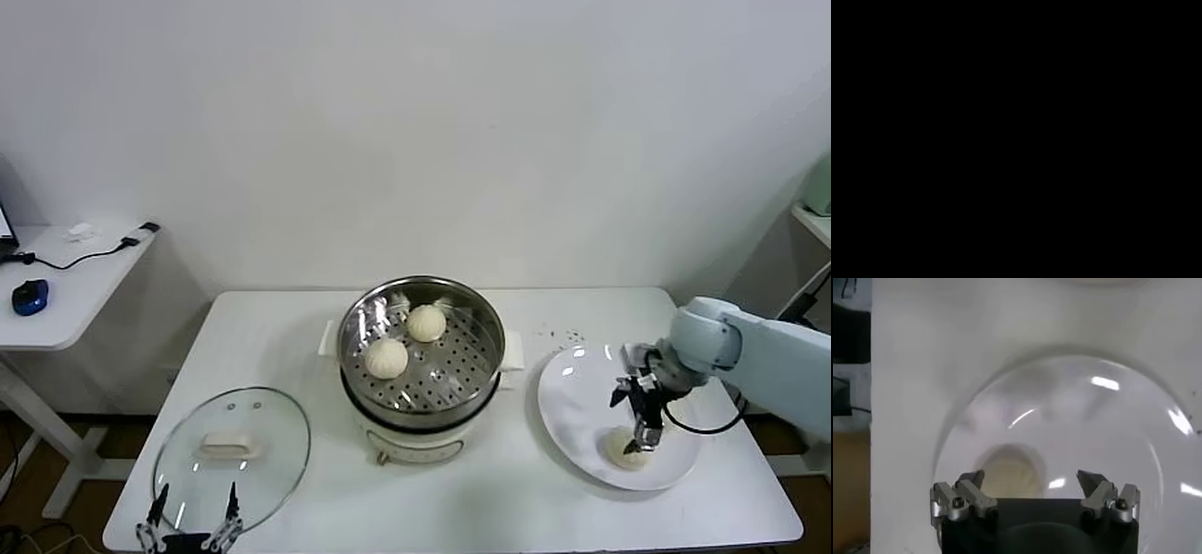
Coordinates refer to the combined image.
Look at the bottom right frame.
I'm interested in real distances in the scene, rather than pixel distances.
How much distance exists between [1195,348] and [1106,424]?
162 mm

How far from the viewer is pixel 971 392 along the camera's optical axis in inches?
11.91

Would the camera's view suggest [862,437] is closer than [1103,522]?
No

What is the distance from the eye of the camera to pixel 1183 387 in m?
0.314

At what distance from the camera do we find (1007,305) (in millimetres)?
311

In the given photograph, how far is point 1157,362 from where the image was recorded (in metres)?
0.315

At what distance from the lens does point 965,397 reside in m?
0.302

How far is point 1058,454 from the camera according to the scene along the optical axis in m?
0.296

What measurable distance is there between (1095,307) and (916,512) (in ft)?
1.097

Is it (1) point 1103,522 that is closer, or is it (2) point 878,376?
(1) point 1103,522

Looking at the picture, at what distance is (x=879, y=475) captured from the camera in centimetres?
29.4

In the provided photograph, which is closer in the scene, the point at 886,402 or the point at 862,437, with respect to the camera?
the point at 886,402

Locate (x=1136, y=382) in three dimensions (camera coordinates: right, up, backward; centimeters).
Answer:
(14.0, 3.9, -29.1)

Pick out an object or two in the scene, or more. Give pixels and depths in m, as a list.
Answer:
- cream bun [1011, 477]: 0.254 m

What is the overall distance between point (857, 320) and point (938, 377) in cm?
69.4

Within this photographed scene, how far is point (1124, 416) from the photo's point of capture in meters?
0.299

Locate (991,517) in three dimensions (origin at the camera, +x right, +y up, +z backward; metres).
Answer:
(-0.016, -0.060, -0.147)

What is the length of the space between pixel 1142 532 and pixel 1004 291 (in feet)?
1.119
